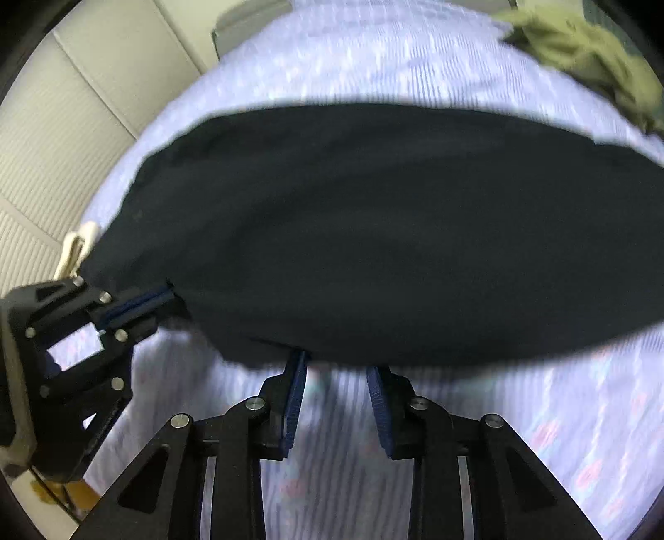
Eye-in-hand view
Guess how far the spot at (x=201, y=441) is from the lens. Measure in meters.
about 0.061 meters
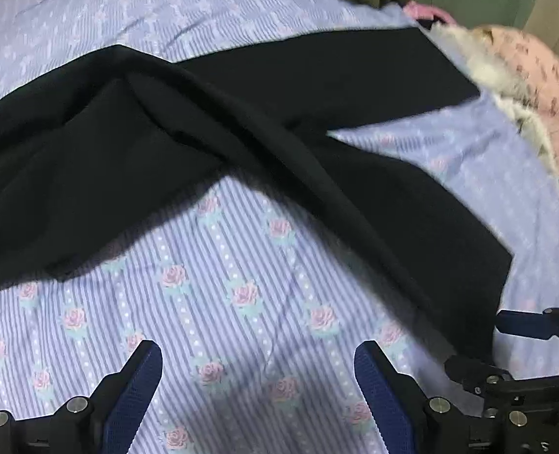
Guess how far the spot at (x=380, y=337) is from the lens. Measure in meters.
about 0.218 meters
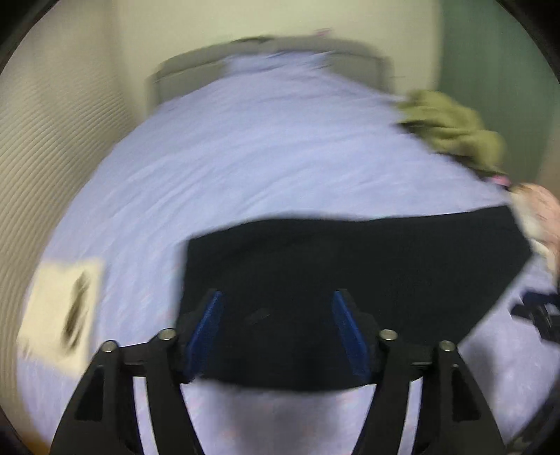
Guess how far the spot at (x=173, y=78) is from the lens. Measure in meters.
about 1.128 meters
